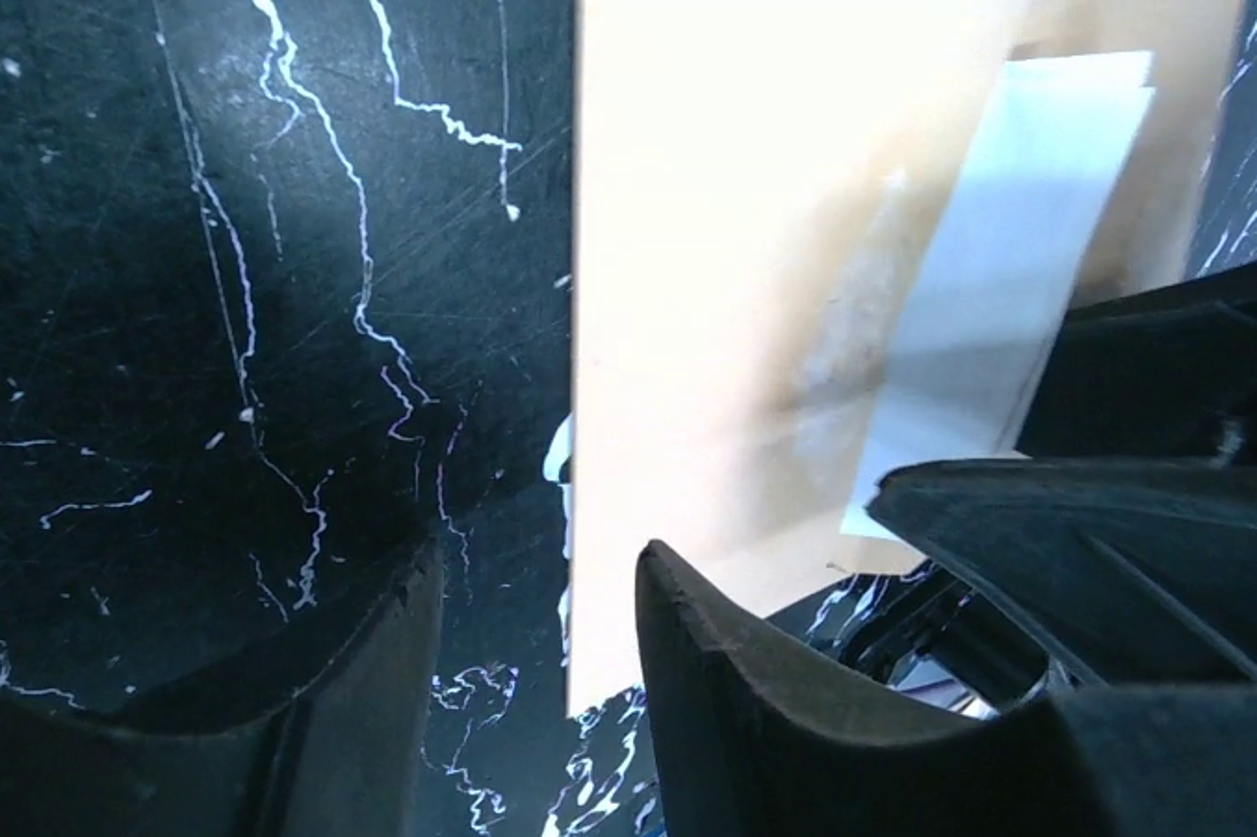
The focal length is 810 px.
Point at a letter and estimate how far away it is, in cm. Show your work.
Position in the image: (1007, 262)
Opposite edges: (923, 261), (1061, 317)
Apparent span = √((1061 - 923)² + (317 - 261)²) = 149 px
Physical span ≈ 3.3 cm
Distance = focal length · physical span / apparent span = 810 · 3.3 / 149 = 17.9 cm
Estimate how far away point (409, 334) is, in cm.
11.9
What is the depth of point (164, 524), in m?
0.11
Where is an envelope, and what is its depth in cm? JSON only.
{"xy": [721, 279], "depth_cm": 15.5}
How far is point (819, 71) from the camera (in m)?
0.14
